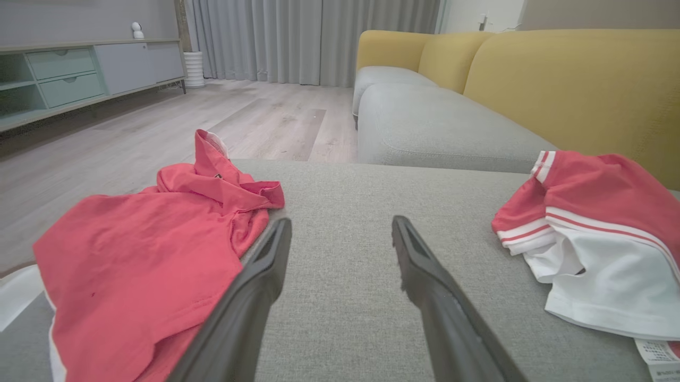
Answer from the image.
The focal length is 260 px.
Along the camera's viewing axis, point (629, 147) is 60.0 cm out.
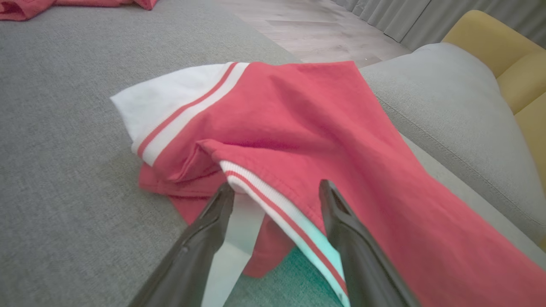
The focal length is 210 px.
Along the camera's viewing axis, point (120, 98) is 12.1 cm out.
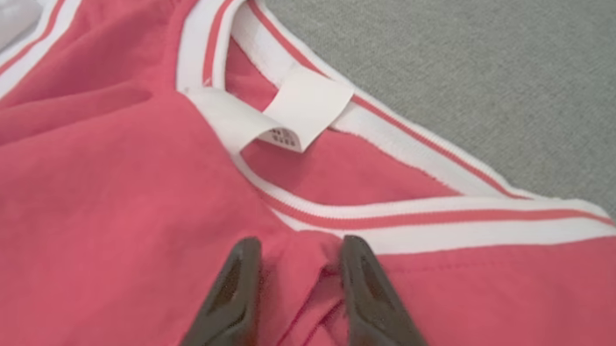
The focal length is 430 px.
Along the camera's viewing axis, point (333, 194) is 13.4 cm out.
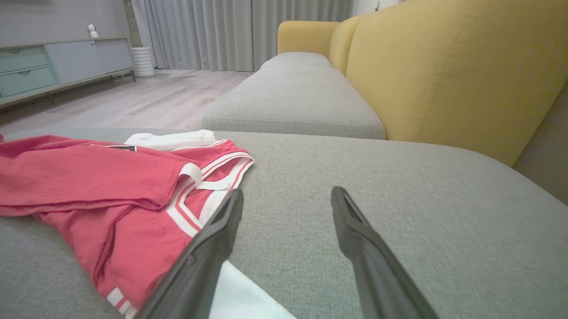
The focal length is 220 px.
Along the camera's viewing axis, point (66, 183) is 21.6 cm out.
